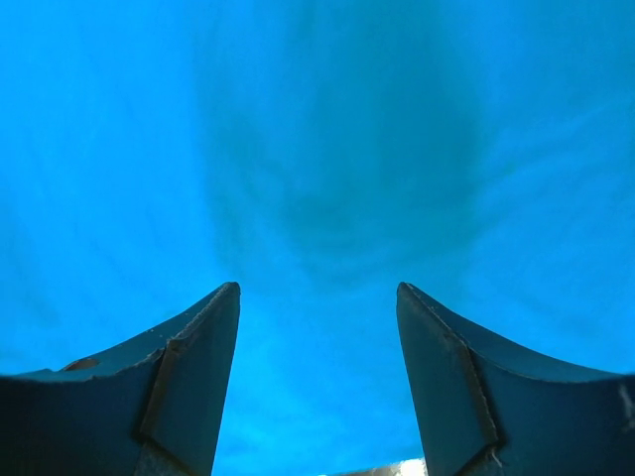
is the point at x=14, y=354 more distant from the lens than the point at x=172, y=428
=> yes
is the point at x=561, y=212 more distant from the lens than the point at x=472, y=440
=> yes
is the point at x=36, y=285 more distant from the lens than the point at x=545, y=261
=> yes
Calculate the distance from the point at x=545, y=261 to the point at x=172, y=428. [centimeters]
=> 16.9
